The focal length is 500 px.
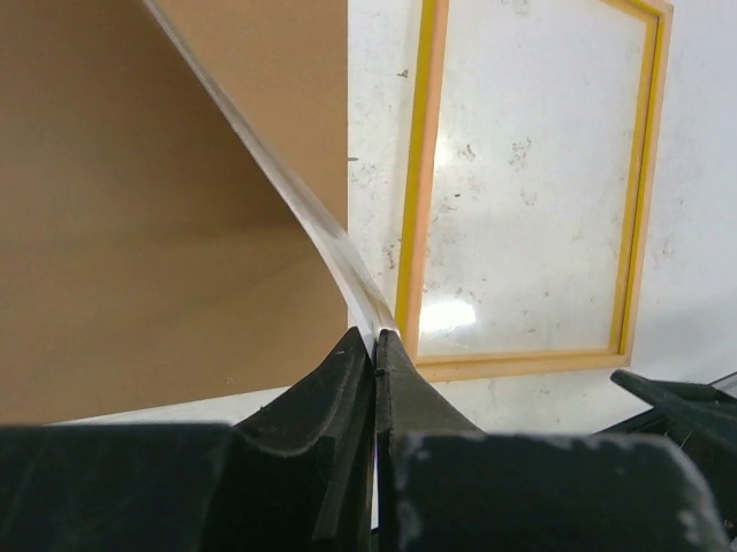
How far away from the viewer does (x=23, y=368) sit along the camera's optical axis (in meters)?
0.333

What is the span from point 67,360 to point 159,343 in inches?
2.28

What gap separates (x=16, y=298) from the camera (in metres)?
0.328

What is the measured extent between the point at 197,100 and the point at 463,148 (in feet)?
0.795

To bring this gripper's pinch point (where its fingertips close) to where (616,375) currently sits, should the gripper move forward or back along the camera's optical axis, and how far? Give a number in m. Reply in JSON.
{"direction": "forward", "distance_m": 0.120}

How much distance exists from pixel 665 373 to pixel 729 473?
0.465m

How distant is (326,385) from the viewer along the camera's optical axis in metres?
0.096

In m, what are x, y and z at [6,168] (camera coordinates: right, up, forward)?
(-0.225, 0.067, 0.319)

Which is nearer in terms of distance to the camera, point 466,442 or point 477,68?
point 466,442

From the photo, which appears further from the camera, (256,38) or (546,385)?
(546,385)

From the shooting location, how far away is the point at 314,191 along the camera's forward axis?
1.346 feet

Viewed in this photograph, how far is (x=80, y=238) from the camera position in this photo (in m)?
0.340

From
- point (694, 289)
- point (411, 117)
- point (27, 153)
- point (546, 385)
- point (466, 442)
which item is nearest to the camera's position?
point (466, 442)

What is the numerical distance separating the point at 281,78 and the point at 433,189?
0.166m

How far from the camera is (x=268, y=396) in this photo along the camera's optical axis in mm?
411

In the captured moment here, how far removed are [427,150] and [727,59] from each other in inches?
20.74

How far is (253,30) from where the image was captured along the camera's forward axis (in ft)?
1.233

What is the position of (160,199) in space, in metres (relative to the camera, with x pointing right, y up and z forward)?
(-0.146, 0.054, 0.359)

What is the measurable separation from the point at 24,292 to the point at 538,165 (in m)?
0.465

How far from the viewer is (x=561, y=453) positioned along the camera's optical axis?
3.2 centimetres

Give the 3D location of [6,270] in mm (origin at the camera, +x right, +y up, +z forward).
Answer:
(-229, 3, 324)

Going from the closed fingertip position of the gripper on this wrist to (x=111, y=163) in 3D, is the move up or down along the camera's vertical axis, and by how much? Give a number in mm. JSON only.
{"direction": "up", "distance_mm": 95}

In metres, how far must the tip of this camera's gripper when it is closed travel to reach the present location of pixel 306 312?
0.274

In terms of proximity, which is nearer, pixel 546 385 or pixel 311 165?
pixel 311 165

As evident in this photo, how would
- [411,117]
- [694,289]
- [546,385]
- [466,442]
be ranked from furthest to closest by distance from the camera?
[694,289] > [546,385] > [411,117] > [466,442]

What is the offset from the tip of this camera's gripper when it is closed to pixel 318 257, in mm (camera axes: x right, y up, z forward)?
(-43, 35, 269)

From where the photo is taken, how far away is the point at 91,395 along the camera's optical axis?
0.353 m
